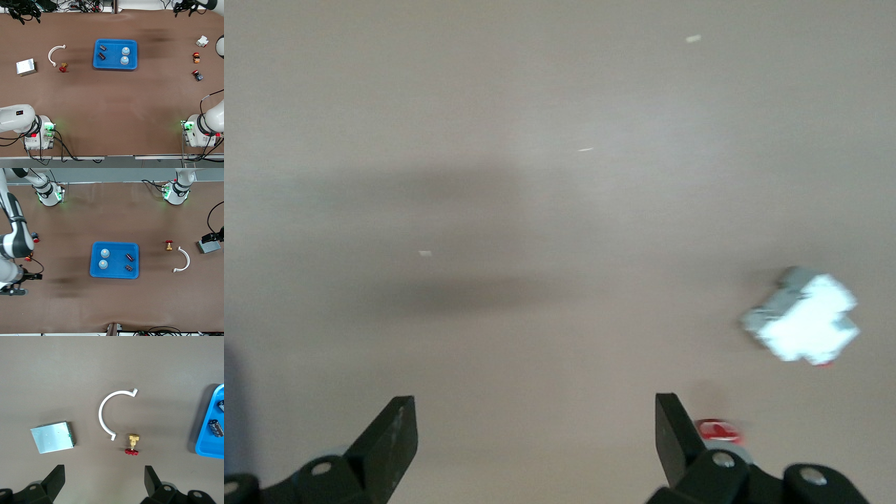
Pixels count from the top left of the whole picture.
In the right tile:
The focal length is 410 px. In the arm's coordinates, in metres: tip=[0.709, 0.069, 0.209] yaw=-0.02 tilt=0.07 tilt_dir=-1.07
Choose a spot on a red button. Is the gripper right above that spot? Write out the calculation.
Red button: at (715, 428)
Going straight down, the gripper lands at: (539, 278)
Error right in the image ≈ 0.169 m
Error up in the image ≈ -0.153 m
Image right, in the arm's axes = (cos(yaw), sin(yaw)) = (cos(-0.02), sin(-0.02)) = (1.000, -0.020)
Image up, in the arm's axes = (-sin(yaw), cos(yaw)) = (0.020, 1.000)
Move = error right × image right + error up × image up = 0.169 × (1.000, -0.020) + (-0.153) × (0.020, 1.000) = (0.166, -0.156) m
Target = tip + move = (0.709, 0.069) + (0.166, -0.156) = (0.875, -0.087) m
Distance to move = √(0.166² + (-0.156)²) = 0.228 m
Lined up (within 0.02 m)? 0.228 ≥ 0.02, so no
